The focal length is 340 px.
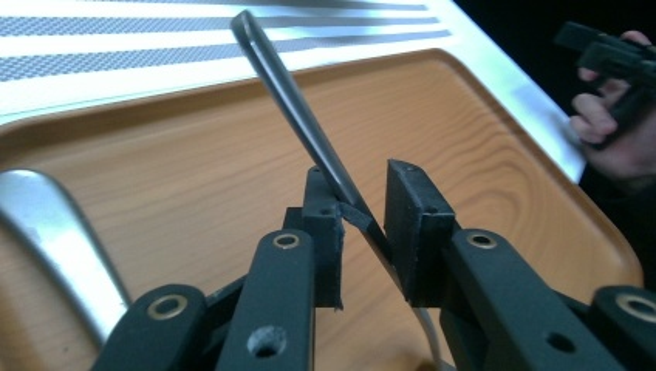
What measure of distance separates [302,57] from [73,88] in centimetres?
13.6

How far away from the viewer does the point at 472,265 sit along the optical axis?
6.5 centimetres

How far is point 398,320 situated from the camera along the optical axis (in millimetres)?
150

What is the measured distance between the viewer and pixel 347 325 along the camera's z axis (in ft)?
0.45

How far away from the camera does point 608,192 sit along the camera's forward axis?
41.7cm

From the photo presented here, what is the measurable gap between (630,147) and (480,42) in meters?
0.22

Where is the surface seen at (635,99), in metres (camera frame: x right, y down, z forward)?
(0.326, -0.091, 0.354)

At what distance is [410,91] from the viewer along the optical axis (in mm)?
273

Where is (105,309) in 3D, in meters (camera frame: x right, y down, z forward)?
(-0.063, 0.035, 0.095)

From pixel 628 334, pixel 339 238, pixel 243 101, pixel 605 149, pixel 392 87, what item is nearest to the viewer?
pixel 628 334

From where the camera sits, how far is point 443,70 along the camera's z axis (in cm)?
33.3

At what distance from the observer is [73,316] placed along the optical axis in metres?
0.09

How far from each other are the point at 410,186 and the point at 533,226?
0.716ft

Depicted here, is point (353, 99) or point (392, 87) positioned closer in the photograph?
point (353, 99)

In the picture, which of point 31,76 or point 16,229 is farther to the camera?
point 31,76

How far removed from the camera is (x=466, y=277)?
66mm

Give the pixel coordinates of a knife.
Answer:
[299, 116]

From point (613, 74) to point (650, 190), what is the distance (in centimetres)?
15.8
